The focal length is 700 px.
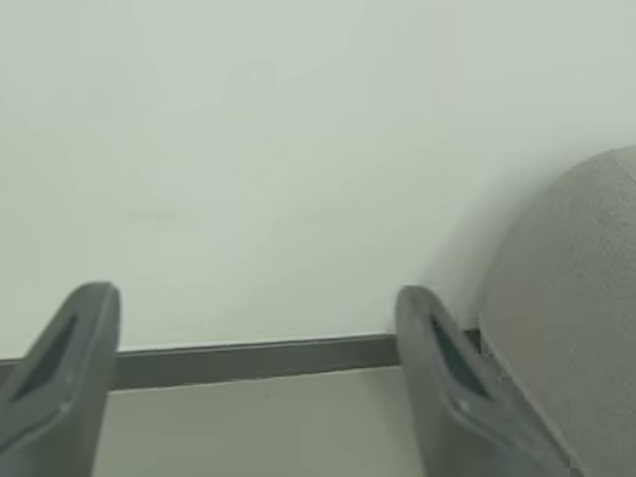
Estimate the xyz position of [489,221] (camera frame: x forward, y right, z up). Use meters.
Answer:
(0.724, 0.173, 0.016)

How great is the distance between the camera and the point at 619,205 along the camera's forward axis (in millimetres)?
588

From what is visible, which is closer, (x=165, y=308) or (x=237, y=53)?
(x=237, y=53)

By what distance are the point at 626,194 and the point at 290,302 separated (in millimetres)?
319

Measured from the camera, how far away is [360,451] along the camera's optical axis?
2.288 ft

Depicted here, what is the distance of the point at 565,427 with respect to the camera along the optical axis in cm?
59.9

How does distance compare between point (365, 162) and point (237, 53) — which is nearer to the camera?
point (237, 53)

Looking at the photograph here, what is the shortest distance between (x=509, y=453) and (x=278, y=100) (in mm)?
504

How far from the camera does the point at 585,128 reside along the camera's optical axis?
0.688 metres

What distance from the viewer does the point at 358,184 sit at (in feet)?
2.113

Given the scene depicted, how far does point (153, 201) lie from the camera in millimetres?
584

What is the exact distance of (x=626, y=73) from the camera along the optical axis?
66.5cm

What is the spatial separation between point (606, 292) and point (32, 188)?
0.468m

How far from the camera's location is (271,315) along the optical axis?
2.322ft

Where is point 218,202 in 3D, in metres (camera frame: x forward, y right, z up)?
(0.607, -0.086, 0.030)

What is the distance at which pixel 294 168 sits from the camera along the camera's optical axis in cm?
61.2

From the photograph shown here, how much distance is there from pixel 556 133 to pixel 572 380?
0.233m

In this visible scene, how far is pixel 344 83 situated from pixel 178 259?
21.3 cm

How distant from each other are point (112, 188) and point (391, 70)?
249 millimetres

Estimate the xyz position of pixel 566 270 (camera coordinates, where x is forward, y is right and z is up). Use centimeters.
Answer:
(61.6, 21.3, -2.9)
